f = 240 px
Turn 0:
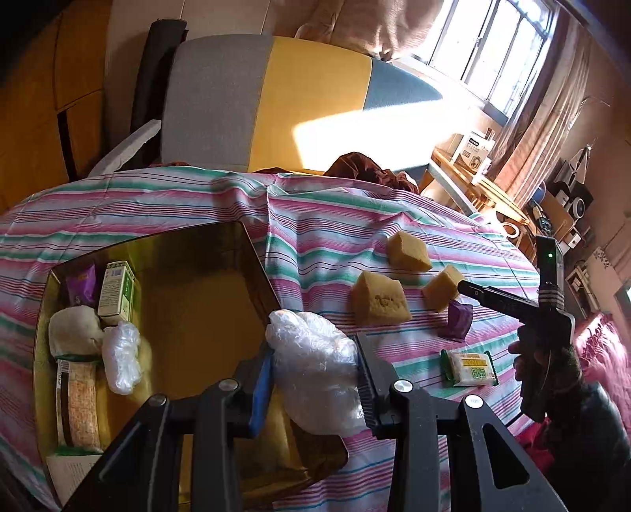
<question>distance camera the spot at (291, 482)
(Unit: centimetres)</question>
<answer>15.5 centimeters.</answer>
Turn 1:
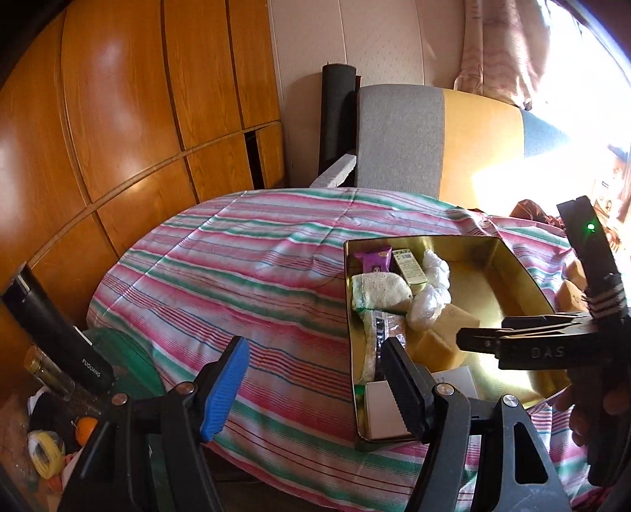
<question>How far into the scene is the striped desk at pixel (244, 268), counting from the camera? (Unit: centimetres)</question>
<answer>40.6 centimeters.</answer>
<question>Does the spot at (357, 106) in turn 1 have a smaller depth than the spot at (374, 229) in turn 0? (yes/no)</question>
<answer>No.</answer>
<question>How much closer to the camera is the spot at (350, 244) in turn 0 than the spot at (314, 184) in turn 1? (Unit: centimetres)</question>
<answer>33.7 centimeters.</answer>
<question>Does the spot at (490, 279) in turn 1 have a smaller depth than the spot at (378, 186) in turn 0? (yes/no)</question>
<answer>Yes.</answer>
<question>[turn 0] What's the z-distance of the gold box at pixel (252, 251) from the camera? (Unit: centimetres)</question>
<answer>25.2 centimeters.</answer>
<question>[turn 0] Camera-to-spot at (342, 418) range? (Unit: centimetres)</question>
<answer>9.3 centimeters.</answer>
